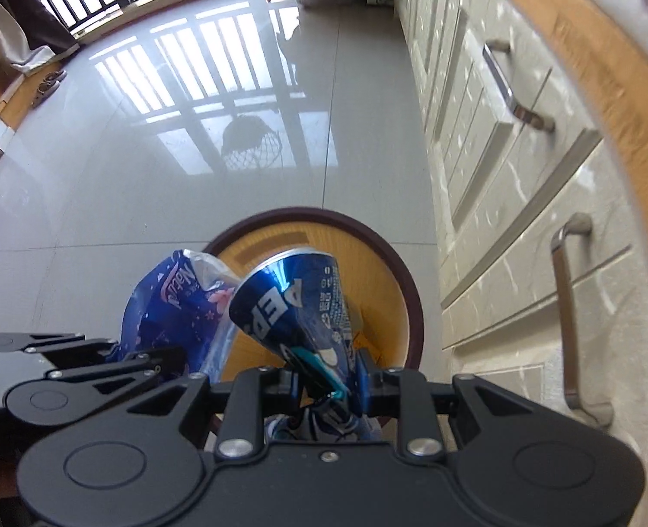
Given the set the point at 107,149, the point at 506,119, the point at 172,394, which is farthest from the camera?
the point at 107,149

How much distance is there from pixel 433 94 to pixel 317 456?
58.3cm

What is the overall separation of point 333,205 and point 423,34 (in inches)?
16.14

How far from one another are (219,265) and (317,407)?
171mm

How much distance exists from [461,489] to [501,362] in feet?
0.772

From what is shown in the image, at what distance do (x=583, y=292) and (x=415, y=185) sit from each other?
0.533 meters

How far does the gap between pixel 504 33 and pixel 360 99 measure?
1.984ft

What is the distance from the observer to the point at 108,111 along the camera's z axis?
91.8 centimetres

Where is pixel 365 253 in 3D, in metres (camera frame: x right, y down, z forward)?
(0.043, -0.011, 0.331)

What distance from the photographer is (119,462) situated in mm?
43

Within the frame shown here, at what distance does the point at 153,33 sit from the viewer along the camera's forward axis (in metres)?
1.142

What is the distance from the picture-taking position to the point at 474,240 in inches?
12.58

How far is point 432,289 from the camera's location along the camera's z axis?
1.768 ft

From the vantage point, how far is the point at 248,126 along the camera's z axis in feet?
2.480

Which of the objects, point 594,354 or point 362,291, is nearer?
point 594,354

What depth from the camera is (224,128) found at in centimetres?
76.8

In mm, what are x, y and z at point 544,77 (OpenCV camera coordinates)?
(139, -122, 144)

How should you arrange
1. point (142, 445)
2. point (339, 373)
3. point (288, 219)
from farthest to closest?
1. point (288, 219)
2. point (339, 373)
3. point (142, 445)

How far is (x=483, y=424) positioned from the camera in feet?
0.190

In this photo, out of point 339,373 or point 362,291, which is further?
point 362,291

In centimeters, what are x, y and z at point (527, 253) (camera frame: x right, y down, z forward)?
(14.5, -0.9, 19.7)

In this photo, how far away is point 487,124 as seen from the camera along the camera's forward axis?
0.849 ft
